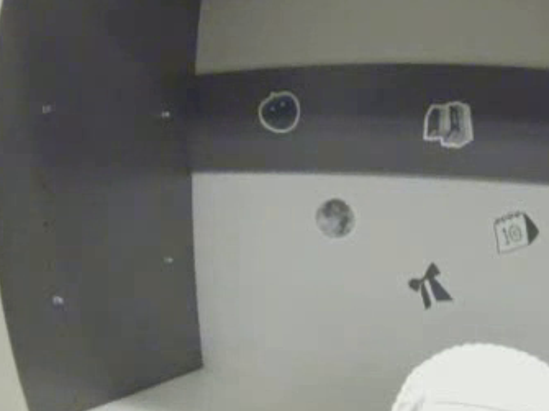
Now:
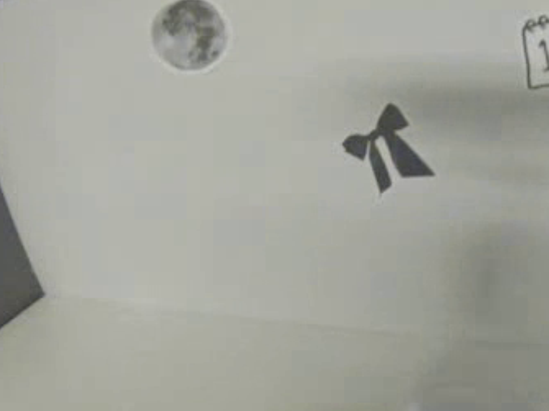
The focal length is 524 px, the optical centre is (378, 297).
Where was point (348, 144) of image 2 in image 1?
[410, 283]
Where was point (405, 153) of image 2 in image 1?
[439, 288]
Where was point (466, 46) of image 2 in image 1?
[468, 233]
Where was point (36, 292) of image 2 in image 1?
[202, 365]
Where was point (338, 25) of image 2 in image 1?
[409, 222]
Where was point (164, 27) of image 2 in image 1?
[323, 212]
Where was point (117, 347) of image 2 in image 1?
[262, 391]
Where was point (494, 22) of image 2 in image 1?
[480, 219]
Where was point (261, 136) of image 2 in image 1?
[367, 276]
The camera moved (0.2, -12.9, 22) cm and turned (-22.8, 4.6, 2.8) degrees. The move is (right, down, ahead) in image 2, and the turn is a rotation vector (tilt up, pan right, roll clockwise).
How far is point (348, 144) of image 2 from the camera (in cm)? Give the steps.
In image 1: (410, 283)
Lens distortion: too large to triangulate
Depth by eye ~ 24.5 cm
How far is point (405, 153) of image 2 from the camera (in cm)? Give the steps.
In image 1: (439, 288)
Lens distortion: too large to triangulate
Depth by eye ~ 24.4 cm
